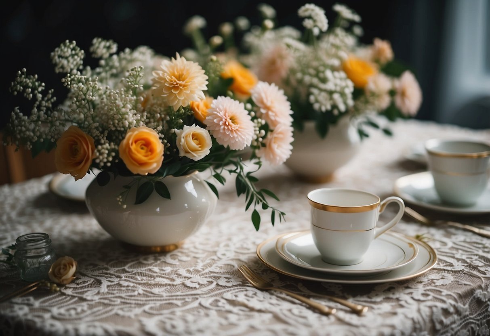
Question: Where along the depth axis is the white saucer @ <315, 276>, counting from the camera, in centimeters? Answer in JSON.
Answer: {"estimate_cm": 78.3}

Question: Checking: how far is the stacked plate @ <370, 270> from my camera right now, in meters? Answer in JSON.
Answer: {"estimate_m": 0.761}

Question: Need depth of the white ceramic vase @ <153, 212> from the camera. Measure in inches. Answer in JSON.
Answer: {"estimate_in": 32.7}

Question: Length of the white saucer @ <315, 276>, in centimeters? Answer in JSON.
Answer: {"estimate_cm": 19.0}

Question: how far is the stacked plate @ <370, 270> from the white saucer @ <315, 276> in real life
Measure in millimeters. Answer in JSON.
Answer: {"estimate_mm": 61}

